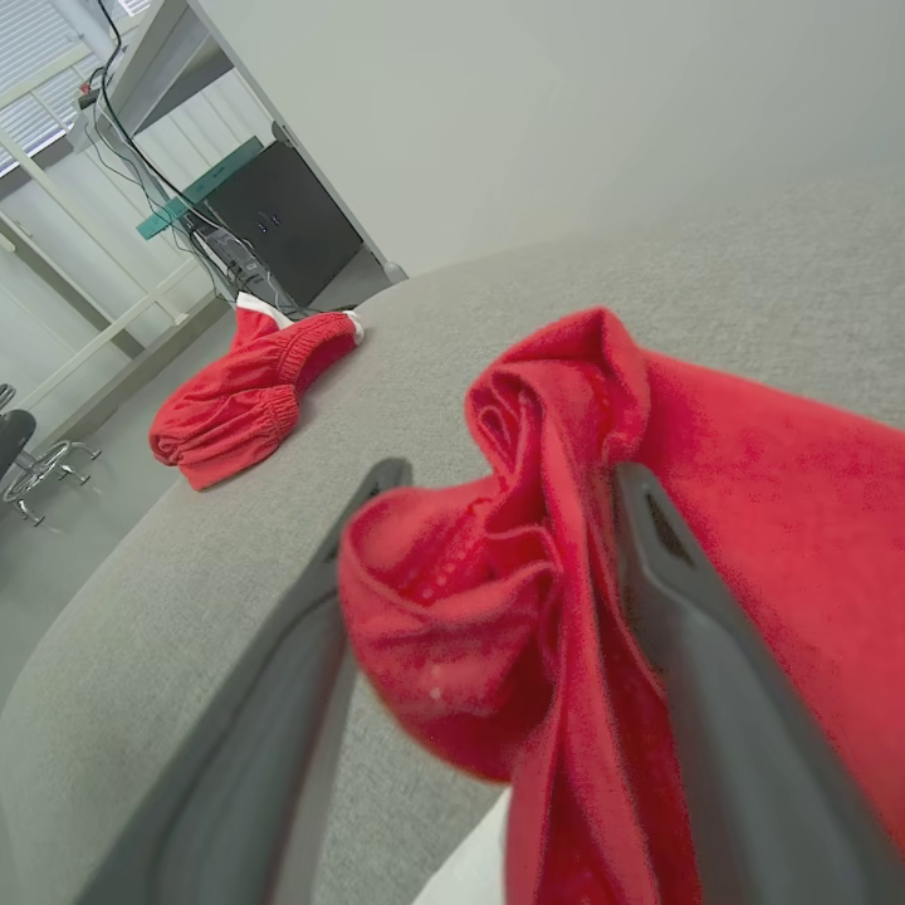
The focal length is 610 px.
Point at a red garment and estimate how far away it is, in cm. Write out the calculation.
Position in the image: (226, 416)
Edge pixels: (184, 474), (300, 321)
Apparent span = √((300 - 184)² + (474 - 321)²) = 192 px
Real span ≈ 13.3 cm
Distance from the camera = focal length · real span / apparent span = 610 · 13.3 / 192 = 42.3 cm
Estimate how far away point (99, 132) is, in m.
1.607
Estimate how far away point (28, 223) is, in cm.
263.4
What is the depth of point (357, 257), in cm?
217.1
